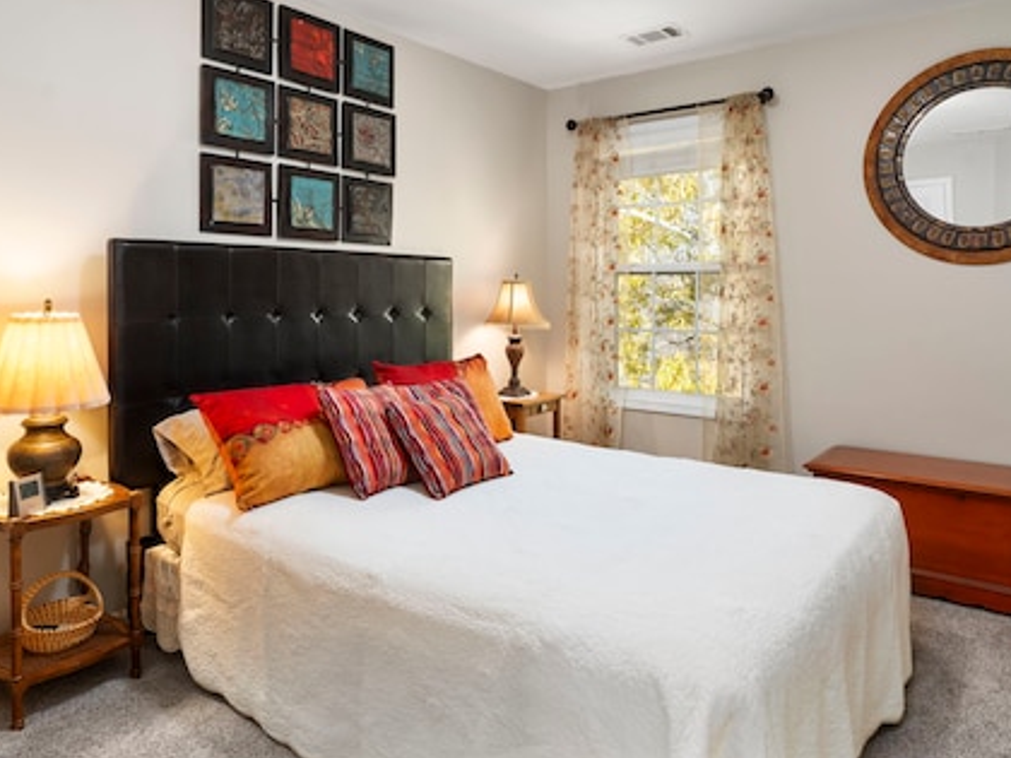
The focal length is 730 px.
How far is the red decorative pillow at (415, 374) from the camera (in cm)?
315.2
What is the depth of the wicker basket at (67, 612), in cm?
231.4
